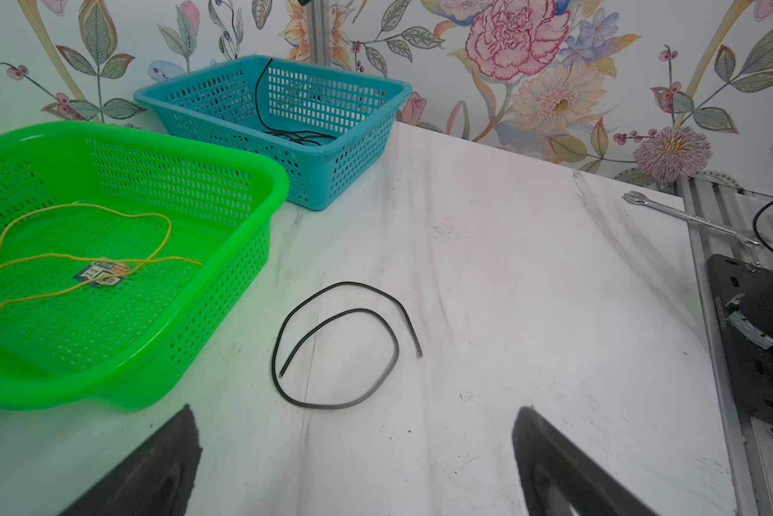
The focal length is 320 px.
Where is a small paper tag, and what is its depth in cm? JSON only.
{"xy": [98, 267], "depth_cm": 35.1}
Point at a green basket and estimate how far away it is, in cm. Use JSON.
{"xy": [60, 346], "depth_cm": 28.6}
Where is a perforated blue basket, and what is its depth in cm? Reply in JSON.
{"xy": [308, 98], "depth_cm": 59.9}
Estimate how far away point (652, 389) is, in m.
0.272
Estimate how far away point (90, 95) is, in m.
0.443
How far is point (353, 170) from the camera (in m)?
0.460
